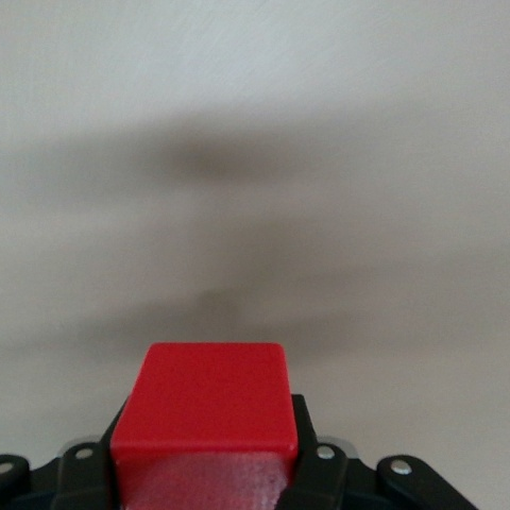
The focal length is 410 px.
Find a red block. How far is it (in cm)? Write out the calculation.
Position in the image: (203, 440)
Opposite edges: (116, 426), (295, 426)
Span in pixels = 295 − 116 = 179 px
Real span ≈ 4.8 cm
Depth = focal length × real span / span in pixels = 410 × 4.8 / 179 = 11.0 cm
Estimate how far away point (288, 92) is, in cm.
17.5
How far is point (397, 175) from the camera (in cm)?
19.0
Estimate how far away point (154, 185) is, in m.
0.19
